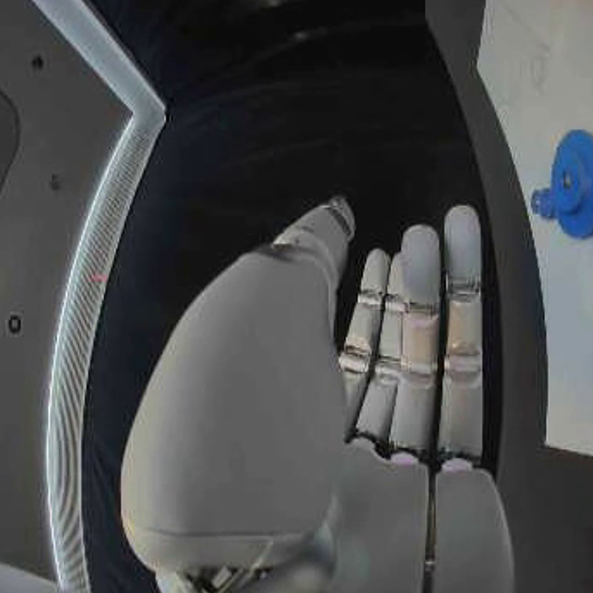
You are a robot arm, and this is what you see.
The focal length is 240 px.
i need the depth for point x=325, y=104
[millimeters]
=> 787 millimeters.
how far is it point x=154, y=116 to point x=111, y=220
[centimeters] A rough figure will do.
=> My estimate is 65 centimeters.
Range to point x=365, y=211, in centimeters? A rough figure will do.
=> Depth: 63 centimeters.
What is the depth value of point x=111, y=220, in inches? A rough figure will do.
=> That's 46 inches.
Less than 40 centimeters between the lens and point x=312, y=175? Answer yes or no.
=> no
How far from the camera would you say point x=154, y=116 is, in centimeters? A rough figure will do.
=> Roughly 129 centimeters from the viewpoint.
